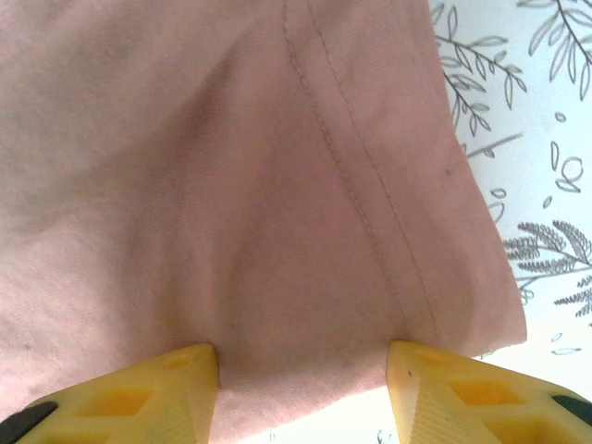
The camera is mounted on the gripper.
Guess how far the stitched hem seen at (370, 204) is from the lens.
Around 8.6 centimeters
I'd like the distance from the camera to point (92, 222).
Around 8.3 centimeters
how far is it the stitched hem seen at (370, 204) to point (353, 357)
Around 4.1 centimeters
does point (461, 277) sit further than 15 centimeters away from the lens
No
